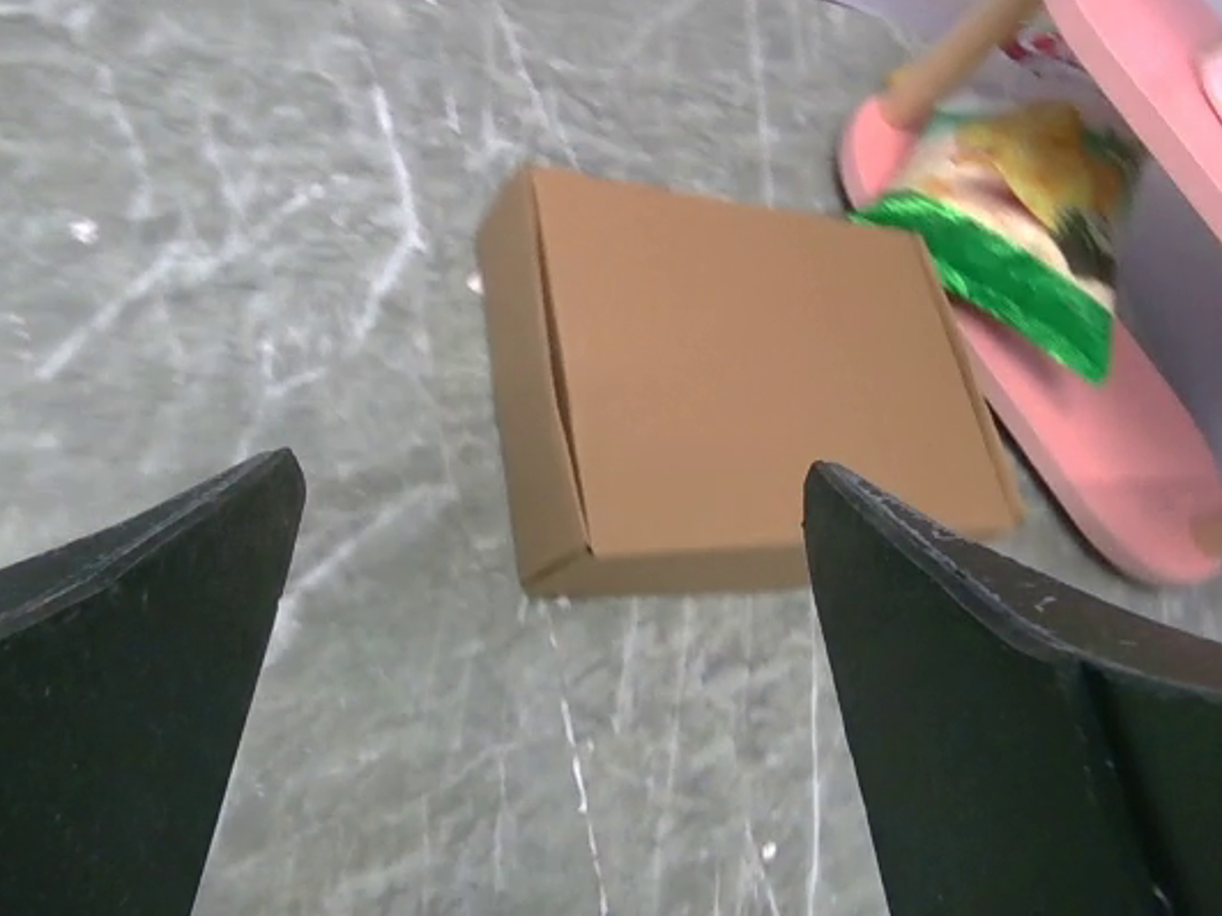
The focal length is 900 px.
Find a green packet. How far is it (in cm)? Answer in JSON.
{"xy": [1013, 192], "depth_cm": 54.3}
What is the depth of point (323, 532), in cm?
36.6
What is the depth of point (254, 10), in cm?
46.5
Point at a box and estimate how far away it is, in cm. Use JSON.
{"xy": [691, 346], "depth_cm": 41.4}
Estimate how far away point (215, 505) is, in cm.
11.7
